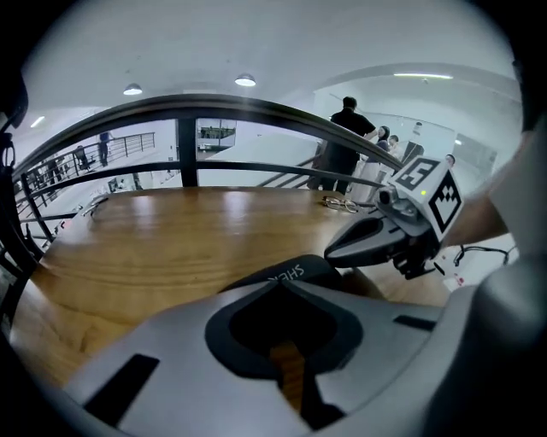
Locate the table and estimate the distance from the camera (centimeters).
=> [172, 240], 18.2 centimetres
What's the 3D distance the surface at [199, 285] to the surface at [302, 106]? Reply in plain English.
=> They're about 390.2 centimetres apart.
